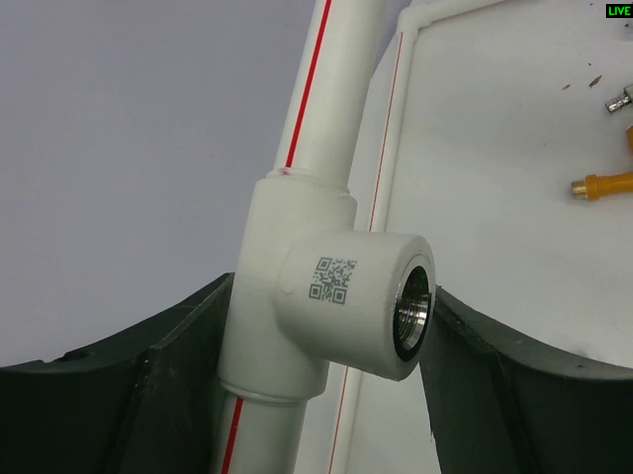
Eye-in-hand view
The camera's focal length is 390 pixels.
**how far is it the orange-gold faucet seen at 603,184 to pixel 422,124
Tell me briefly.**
It comes to 23.8 cm.

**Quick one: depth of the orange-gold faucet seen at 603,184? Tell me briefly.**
Roughly 38.6 cm from the viewpoint.

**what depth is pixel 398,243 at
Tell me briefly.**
It's about 9.7 cm away.

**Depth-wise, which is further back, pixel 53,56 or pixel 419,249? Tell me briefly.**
Probably pixel 53,56.

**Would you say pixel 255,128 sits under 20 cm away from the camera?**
no

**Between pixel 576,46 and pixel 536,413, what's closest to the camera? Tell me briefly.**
It looks like pixel 536,413 is nearer.

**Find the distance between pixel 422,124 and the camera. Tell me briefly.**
54.6 cm or so.

